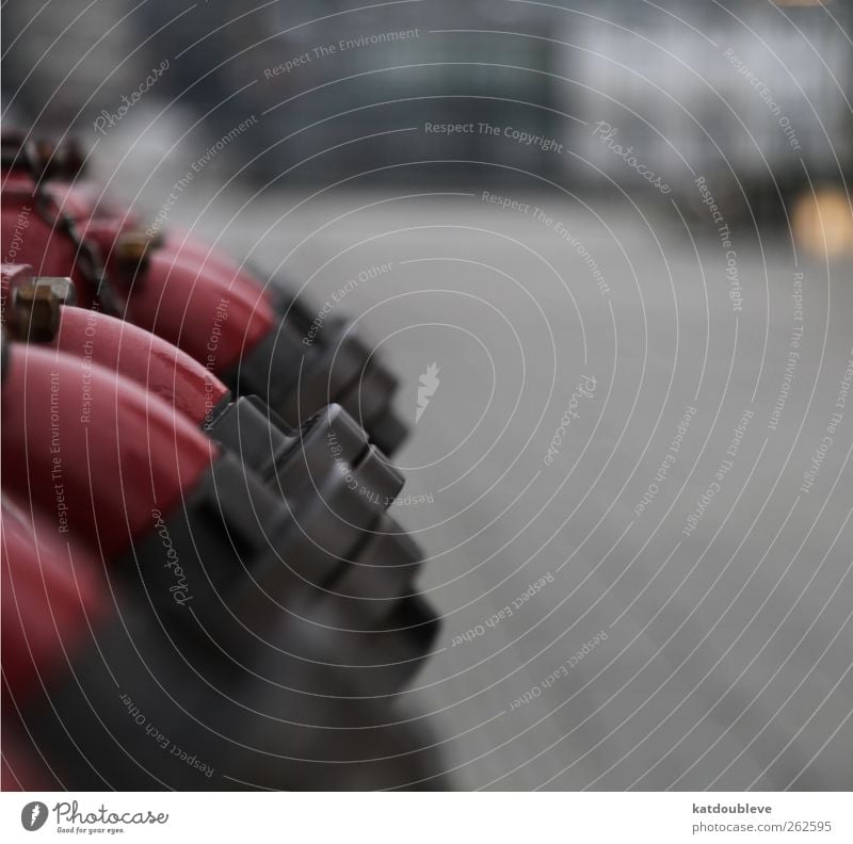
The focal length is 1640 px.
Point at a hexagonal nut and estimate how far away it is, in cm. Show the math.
Position in the image: (34, 313)
Edges: (29, 341), (39, 283)
Span in pixels = sqrt((39 - 29)^2 + (341 - 283)^2) = 59 px
Actual span ≈ 2.7 cm
Distance from the camera = focal length * actual span / span in pixels = 1640 * 2.7 / 59 = 75.1 cm
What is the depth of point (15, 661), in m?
0.71
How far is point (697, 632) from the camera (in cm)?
99.4
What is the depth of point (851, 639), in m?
0.99
